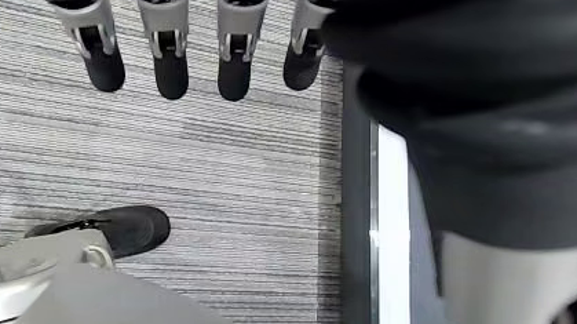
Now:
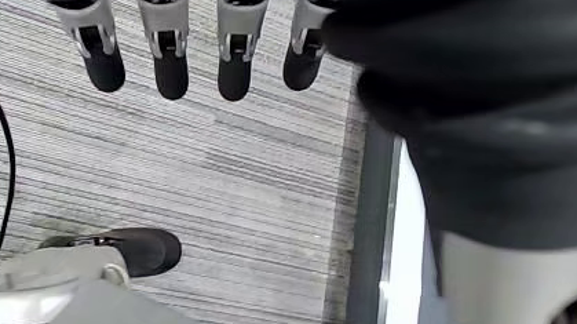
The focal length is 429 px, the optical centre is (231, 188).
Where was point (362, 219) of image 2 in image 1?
[347, 172]
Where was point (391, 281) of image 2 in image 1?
[380, 228]
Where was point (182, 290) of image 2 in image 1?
[175, 263]
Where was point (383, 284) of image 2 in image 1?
[373, 232]
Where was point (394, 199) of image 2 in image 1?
[376, 146]
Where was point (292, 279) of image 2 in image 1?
[284, 238]
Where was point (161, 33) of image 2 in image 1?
on the gripper
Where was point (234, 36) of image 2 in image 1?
on the gripper
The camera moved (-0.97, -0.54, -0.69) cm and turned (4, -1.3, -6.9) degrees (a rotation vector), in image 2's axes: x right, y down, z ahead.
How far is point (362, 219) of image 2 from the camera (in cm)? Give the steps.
In image 1: (347, 172)
Lens distortion: small
With the camera's turn undone = (347, 172) rotated by (-4, 1.3, 6.9) degrees = (357, 217)
Parallax in x = 357 − 362 = -5 px, too small to triangulate
Depth by eye ≈ 66.7 cm
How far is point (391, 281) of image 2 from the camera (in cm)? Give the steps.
In image 1: (380, 228)
Lens distortion: small
With the camera's turn undone = (380, 228) rotated by (-4, 1.3, 6.9) degrees = (385, 277)
Parallax in x = 385 − 391 = -6 px, too small to triangulate
Depth by eye ≈ 55.6 cm
